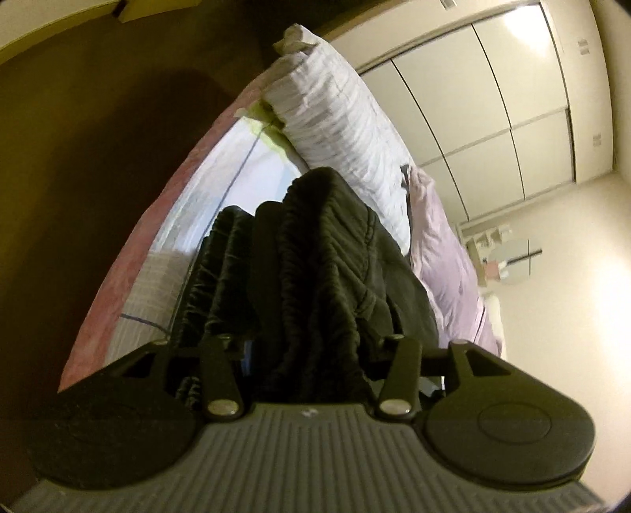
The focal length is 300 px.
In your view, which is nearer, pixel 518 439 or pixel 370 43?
pixel 518 439

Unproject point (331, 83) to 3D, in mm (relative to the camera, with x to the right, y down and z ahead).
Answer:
(33, -263, 403)

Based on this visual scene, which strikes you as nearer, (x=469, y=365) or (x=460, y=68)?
(x=469, y=365)

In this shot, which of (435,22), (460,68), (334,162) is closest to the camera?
(334,162)

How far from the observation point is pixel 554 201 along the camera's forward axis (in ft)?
6.373

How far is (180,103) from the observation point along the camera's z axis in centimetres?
103.2

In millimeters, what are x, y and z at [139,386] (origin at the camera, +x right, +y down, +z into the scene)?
(-44, 35, 62)

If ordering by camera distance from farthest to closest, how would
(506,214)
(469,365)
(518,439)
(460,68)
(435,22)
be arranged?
(506,214)
(460,68)
(435,22)
(469,365)
(518,439)

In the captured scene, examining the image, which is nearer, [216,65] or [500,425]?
[500,425]

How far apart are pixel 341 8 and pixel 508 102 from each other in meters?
1.318

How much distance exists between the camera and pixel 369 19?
1271 millimetres

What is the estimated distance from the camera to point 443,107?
1.684m

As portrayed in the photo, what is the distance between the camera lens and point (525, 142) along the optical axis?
171.3 centimetres

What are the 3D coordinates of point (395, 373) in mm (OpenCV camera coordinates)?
(24, 34, 75)

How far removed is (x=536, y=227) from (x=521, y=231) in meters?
0.156

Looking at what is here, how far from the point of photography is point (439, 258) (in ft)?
2.304

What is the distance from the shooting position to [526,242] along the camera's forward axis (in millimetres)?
1991

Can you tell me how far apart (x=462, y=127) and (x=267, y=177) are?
1.927 m

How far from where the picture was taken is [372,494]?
0.037 meters

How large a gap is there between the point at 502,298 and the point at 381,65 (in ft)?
6.179

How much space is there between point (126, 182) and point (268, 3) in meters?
1.948

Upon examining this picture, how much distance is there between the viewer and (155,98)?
36.48 inches

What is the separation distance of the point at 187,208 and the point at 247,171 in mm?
129
